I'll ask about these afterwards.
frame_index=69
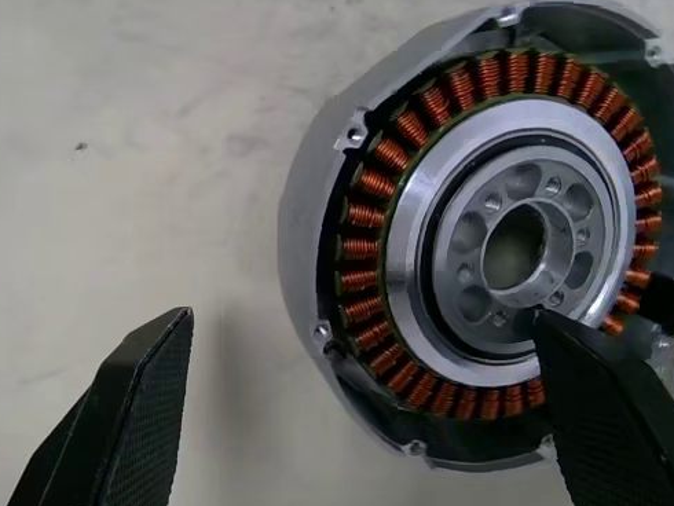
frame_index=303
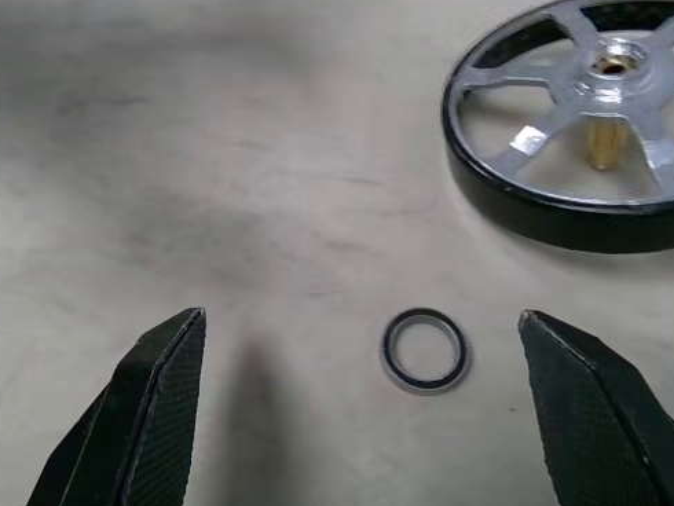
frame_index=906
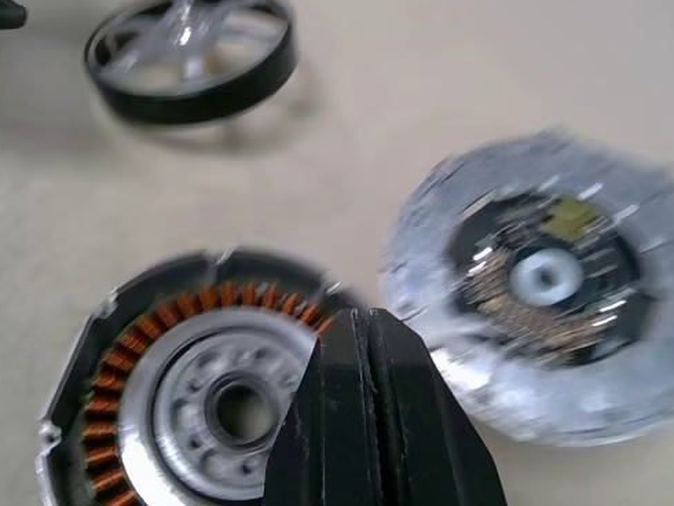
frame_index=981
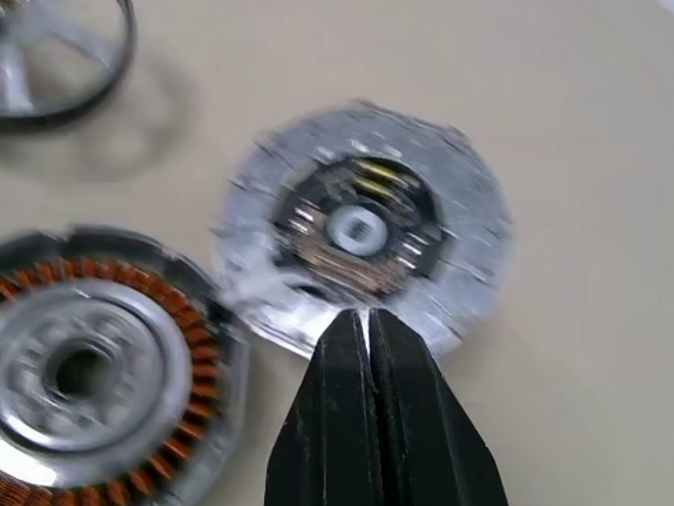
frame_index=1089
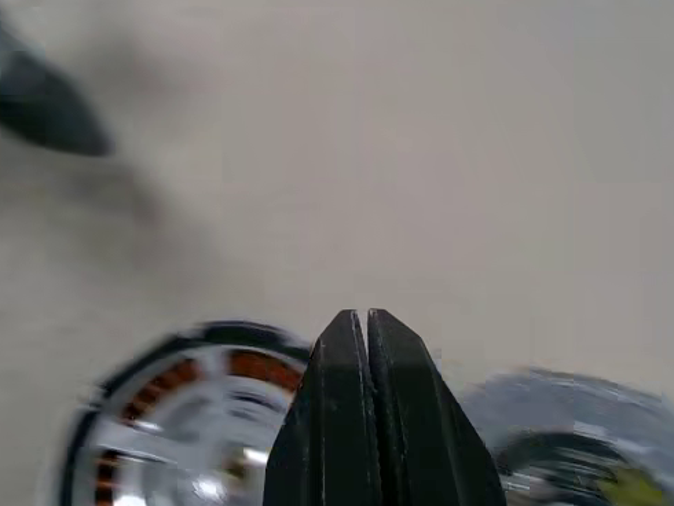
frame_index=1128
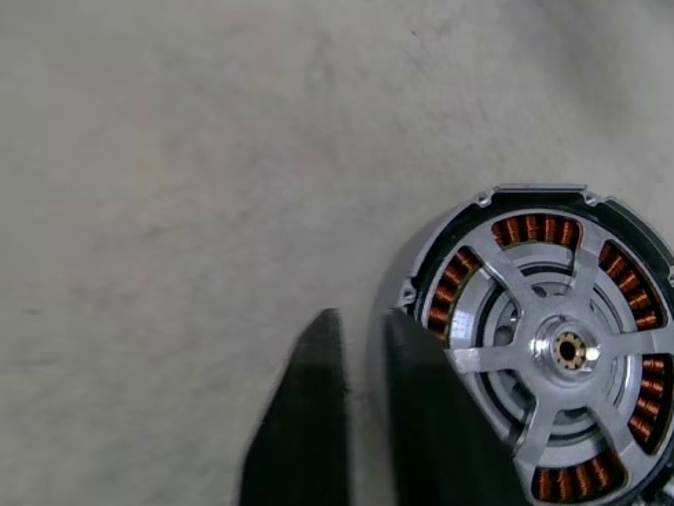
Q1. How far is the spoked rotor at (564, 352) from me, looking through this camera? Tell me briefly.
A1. It's roughly 0.122m from the lens.

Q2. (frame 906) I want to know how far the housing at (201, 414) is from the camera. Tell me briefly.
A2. Maybe 0.127m.

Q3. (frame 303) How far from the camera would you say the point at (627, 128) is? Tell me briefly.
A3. Somewhere near 0.117m.

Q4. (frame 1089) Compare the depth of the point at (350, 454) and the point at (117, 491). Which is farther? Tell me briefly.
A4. The point at (117, 491) is the farther one.

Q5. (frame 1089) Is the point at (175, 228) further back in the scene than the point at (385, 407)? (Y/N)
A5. Y.

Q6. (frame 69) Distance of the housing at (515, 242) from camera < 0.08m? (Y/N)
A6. N.

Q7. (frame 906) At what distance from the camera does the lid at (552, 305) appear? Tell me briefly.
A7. Roughly 0.147m from the viewpoint.

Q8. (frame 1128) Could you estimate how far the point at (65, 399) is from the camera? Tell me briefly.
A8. Maybe 0.117m.

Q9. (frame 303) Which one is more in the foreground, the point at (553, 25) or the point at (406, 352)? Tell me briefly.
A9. That would be the point at (406, 352).

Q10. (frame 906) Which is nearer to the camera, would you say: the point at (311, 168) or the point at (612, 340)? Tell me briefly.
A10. That's the point at (612, 340).

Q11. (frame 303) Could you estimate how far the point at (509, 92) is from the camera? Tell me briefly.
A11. Approximately 0.157m.

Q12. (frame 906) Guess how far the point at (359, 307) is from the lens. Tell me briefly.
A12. I'd estimate 0.151m.

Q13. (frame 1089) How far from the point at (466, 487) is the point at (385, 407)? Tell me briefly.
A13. Best guess: 0.014m.

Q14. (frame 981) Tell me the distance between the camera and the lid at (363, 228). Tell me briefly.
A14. About 0.169m from the camera.

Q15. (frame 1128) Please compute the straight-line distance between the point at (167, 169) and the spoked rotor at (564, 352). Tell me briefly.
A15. My estimate is 0.104m.

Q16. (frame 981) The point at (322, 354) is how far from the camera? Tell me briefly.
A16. Maybe 0.082m.

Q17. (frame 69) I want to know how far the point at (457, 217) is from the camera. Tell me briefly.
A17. It's 0.098m away.

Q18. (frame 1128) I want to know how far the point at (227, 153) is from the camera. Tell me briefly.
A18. Its depth is about 0.144m.

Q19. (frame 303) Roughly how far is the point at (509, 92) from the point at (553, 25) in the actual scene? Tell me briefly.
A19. Just about 0.020m.

